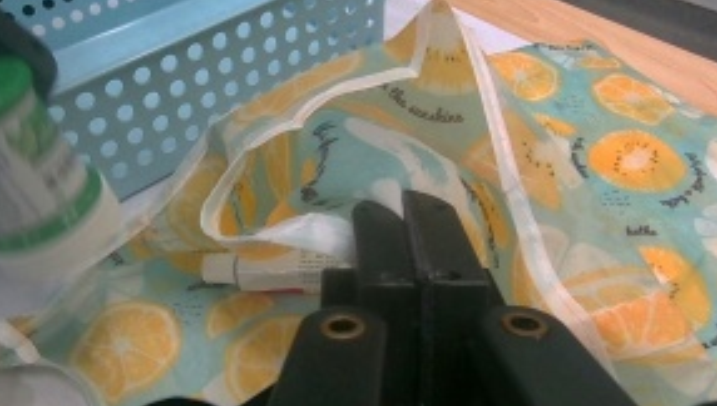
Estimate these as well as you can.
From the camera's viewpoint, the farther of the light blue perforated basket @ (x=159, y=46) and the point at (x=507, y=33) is the point at (x=507, y=33).
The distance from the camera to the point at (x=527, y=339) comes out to 70 mm.
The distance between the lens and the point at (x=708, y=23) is 1502 mm.
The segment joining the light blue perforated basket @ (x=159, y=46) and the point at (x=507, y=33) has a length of 257 mm.
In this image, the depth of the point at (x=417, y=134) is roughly 166 mm.
